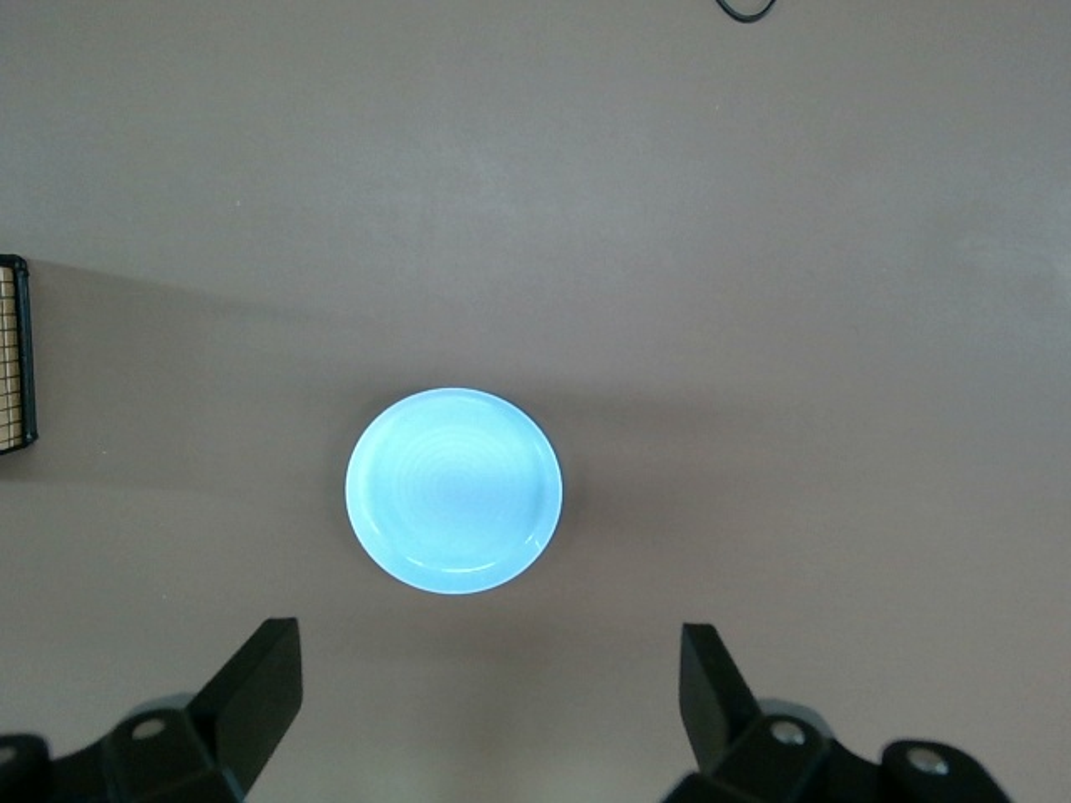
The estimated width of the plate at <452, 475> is 187 mm.
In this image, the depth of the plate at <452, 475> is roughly 571 mm.
